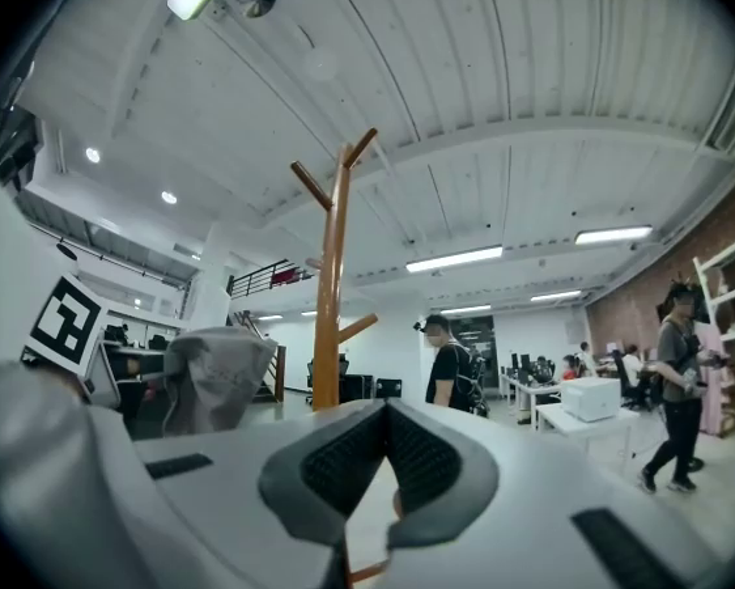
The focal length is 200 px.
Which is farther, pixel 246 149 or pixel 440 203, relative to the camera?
pixel 440 203

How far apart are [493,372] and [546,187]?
4.628m

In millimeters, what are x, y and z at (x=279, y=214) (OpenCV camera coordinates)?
(-938, -843, 1943)

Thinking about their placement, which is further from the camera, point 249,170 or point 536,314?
point 536,314

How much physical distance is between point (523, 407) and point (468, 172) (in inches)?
147.47

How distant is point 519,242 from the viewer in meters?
2.295

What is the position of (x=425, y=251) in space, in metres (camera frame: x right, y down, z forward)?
(0.848, -0.631, 2.784)

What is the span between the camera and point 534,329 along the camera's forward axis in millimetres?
3852

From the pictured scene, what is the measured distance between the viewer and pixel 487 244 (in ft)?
7.960

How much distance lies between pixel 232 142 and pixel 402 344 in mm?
4089

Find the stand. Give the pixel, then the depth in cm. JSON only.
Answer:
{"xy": [330, 288], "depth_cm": 26.1}

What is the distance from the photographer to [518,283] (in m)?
3.534

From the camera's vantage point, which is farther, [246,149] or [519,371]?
[519,371]

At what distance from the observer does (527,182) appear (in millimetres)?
1393

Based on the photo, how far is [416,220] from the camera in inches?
74.22

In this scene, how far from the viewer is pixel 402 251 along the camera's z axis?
2820mm

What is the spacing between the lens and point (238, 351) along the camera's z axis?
0.219 m

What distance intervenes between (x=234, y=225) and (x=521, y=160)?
2.825m
